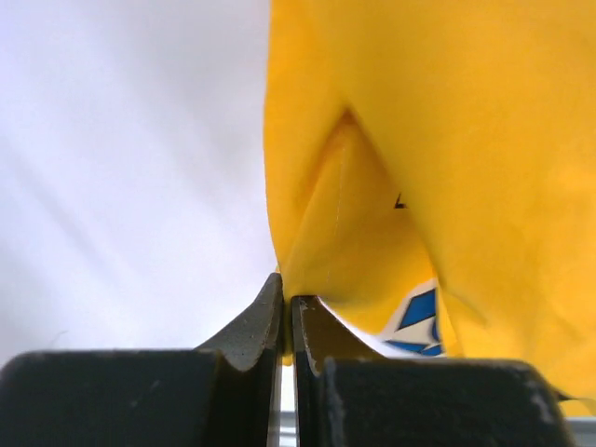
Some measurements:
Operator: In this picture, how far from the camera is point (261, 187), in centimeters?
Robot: 22.6 centimeters.
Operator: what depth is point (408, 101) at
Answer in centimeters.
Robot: 13.6 centimeters.
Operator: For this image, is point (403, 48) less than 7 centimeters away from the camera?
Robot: No.
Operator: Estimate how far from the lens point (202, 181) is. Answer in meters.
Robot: 0.238 meters.
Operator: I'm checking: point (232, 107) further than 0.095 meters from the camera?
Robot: Yes.
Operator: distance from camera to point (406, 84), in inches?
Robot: 5.3 inches.
